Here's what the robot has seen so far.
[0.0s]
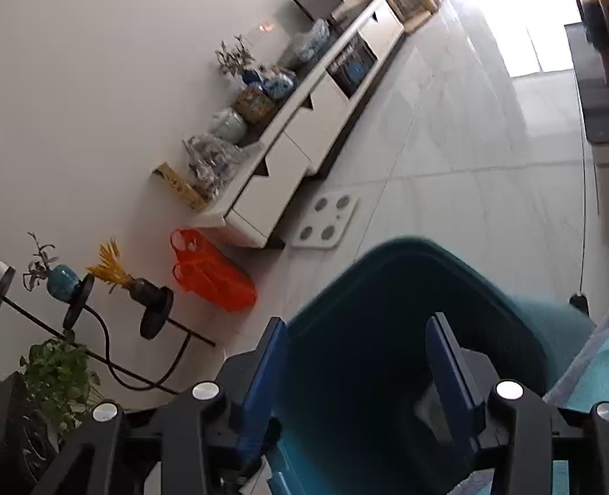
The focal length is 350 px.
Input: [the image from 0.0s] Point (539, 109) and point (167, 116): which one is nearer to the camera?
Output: Point (539, 109)
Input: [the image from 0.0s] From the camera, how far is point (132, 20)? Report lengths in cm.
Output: 135 cm
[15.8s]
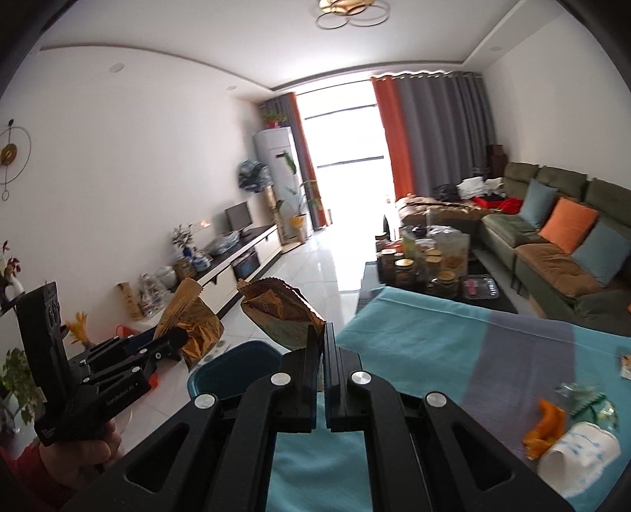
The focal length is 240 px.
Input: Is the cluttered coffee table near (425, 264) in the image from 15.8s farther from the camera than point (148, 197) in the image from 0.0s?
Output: No
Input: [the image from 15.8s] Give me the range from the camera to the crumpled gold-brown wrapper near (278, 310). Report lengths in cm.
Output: 13 cm
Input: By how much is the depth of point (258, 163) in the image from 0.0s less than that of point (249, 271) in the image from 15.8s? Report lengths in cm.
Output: 86 cm
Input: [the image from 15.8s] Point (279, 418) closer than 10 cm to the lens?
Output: Yes
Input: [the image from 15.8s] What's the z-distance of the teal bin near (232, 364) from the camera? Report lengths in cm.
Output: 49 cm
